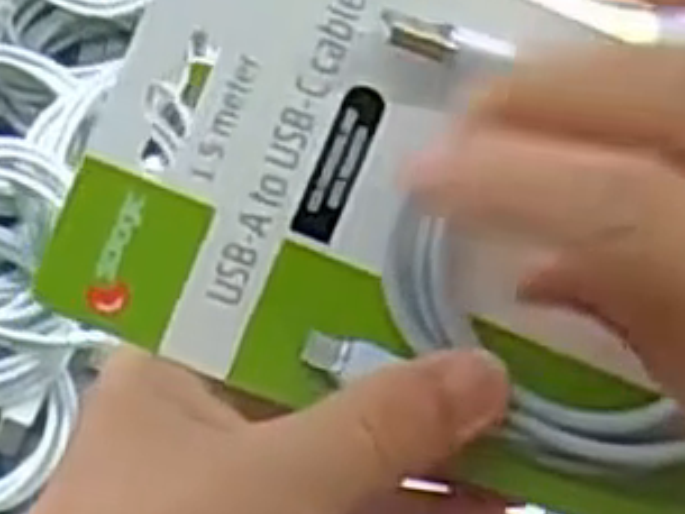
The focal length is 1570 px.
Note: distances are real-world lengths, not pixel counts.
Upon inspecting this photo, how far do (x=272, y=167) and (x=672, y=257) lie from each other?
0.10 meters

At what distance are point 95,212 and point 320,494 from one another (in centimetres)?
7.6

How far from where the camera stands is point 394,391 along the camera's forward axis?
0.31 metres

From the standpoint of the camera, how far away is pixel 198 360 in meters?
0.33

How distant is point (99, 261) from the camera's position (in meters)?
0.33

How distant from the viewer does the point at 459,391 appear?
31.6 cm

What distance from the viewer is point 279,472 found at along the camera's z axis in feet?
1.02

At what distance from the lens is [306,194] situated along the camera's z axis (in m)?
0.33

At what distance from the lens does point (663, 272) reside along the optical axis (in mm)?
264

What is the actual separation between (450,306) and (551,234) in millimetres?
54

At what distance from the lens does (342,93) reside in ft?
1.09

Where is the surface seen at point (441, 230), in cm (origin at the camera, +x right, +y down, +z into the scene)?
(2.0, -0.5, 32.0)

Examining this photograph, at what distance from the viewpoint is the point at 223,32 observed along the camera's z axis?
33.2 centimetres

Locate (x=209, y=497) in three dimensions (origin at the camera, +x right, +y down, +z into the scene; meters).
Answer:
(-0.026, 0.047, 0.308)

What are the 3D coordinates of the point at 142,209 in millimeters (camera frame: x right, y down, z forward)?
(-42, -10, 331)
